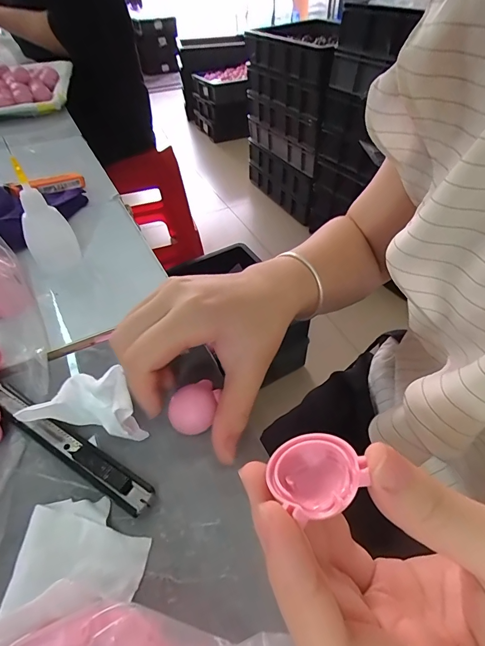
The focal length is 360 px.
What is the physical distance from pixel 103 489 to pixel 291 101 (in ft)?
5.656

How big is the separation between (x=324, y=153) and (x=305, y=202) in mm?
269

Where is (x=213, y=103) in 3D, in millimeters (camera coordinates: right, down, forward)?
(-200, -1505, 2482)

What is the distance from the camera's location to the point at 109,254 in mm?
328

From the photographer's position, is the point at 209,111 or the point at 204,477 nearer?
the point at 204,477

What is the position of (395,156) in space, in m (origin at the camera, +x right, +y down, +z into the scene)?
(0.117, -0.127, 0.277)

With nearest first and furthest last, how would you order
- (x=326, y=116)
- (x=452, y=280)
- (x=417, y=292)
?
(x=452, y=280), (x=417, y=292), (x=326, y=116)

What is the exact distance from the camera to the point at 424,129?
0.793 feet

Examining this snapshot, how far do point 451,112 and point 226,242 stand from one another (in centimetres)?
200.0

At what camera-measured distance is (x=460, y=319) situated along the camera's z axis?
0.745ft

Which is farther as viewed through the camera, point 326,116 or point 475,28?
point 326,116

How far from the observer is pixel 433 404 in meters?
0.203

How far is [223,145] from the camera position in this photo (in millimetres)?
2539

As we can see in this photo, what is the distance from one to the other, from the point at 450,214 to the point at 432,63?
0.089 metres

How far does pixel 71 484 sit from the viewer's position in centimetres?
19.1

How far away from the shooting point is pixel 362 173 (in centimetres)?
138.9

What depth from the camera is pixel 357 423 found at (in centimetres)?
38.5

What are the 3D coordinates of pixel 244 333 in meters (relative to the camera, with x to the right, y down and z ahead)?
(0.001, 0.006, 0.208)

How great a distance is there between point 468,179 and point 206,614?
24.7 centimetres

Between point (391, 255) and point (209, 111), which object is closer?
point (391, 255)

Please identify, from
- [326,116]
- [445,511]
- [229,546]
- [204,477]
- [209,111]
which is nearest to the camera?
[445,511]

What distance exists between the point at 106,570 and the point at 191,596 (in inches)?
1.56

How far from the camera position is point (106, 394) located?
204 mm
